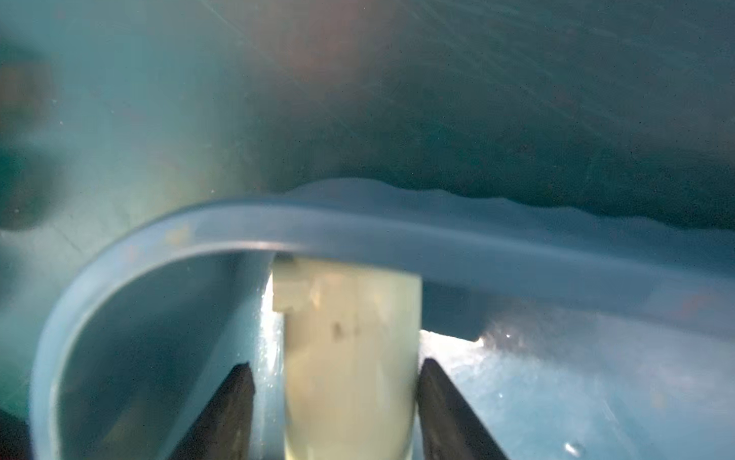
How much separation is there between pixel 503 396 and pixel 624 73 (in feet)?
0.310

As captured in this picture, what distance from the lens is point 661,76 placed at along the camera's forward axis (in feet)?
0.296

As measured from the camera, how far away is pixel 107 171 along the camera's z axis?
113 millimetres

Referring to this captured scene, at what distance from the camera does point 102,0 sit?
94mm

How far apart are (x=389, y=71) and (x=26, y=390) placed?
8.57 inches

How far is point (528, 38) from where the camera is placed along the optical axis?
90 millimetres

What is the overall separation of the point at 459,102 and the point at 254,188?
68mm

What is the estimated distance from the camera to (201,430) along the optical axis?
0.070m

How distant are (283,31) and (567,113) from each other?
81 millimetres

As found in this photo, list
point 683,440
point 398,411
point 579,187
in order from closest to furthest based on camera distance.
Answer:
point 398,411 < point 579,187 < point 683,440

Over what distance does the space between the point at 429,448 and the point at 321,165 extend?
0.250 ft

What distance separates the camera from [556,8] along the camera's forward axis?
0.087m

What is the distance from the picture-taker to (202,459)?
6.4 centimetres

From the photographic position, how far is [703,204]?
9.9 cm

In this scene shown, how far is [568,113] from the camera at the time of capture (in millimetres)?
95

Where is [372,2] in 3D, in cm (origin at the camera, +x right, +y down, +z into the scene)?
(0.1, -5.8, 8.9)

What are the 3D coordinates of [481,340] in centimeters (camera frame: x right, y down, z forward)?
(3.5, 3.2, 11.8)

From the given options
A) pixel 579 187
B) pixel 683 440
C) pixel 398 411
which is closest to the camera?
pixel 398 411

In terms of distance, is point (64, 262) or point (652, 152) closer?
point (652, 152)

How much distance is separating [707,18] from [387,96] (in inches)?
2.93

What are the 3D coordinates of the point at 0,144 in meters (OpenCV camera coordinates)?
(-0.144, -0.031, 0.114)

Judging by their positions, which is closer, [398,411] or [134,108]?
[398,411]

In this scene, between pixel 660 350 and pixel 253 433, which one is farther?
pixel 253 433
